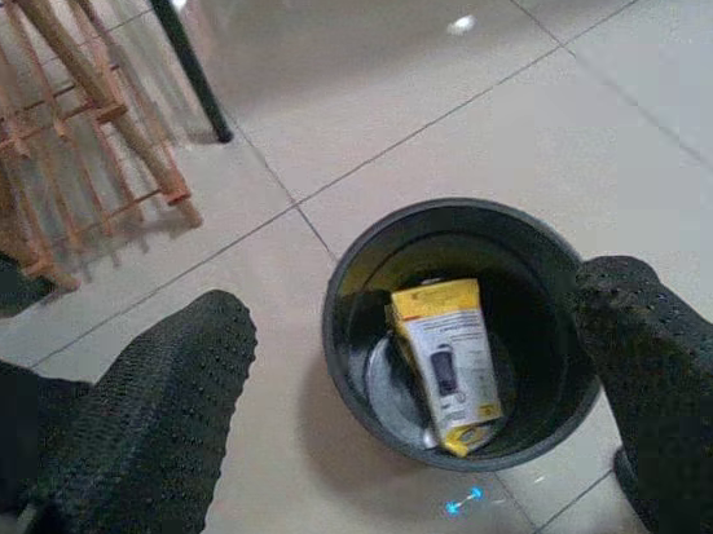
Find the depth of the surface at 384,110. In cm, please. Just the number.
81.4
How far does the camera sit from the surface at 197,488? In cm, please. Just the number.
7.5
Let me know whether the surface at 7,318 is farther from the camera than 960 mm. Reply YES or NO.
NO
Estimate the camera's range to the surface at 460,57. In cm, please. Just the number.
84.0
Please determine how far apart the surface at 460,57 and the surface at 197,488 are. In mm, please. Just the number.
870
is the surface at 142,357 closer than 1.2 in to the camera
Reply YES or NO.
NO
